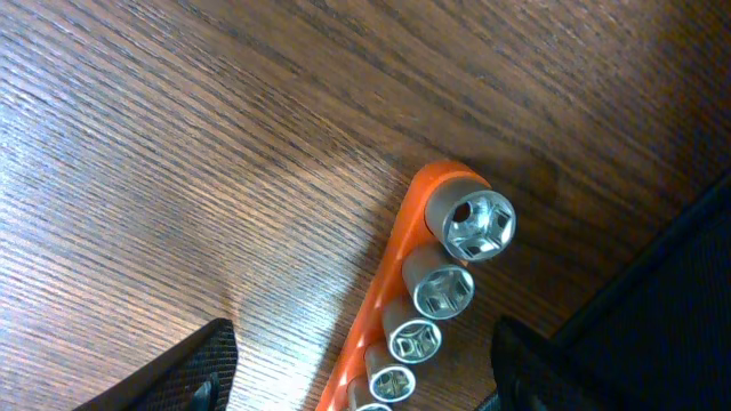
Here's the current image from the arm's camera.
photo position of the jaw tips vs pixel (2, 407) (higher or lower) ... Higher
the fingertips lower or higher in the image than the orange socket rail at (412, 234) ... Lower
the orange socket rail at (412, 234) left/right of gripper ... Right
